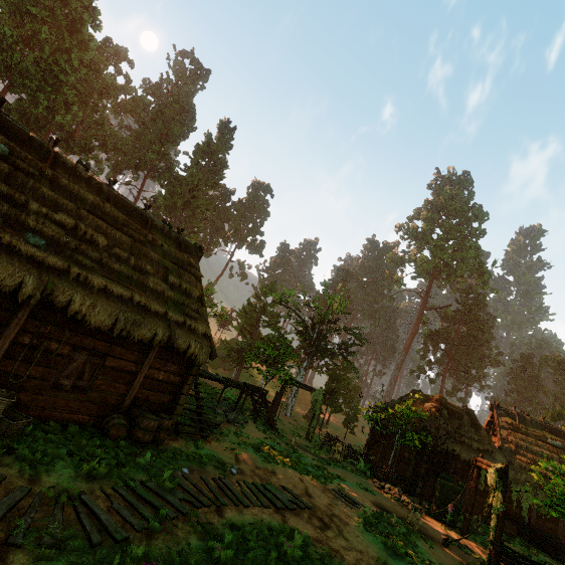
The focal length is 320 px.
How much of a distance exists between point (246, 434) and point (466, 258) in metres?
52.2

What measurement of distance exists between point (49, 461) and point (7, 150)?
8716mm

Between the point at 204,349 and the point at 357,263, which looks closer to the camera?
the point at 204,349

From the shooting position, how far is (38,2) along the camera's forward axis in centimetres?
2720

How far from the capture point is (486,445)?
2139 cm

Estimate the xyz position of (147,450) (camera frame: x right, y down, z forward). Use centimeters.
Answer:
(-411, 510, 989)

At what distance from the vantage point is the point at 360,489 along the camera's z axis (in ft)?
52.3

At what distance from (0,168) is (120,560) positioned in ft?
33.1

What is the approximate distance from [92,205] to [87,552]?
1027cm

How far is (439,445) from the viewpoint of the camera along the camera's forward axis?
1823cm

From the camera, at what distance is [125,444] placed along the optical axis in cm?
967

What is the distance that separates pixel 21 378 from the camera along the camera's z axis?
28.1 ft

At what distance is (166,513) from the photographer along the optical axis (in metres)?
7.13

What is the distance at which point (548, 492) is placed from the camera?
13.0m

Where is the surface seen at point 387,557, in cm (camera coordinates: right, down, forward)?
(312, 816, 973)

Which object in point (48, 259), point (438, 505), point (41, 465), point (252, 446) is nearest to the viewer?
point (41, 465)

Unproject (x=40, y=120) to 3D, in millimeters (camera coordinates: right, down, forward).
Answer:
(-23131, -15569, 30524)

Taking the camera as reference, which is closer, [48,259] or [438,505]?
[48,259]

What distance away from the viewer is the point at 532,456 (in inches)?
897

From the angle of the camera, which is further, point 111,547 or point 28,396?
point 28,396

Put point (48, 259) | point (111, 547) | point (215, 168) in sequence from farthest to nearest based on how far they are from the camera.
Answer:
point (215, 168)
point (48, 259)
point (111, 547)

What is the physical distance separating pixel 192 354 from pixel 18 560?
8074 millimetres

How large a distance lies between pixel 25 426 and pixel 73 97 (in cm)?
3543
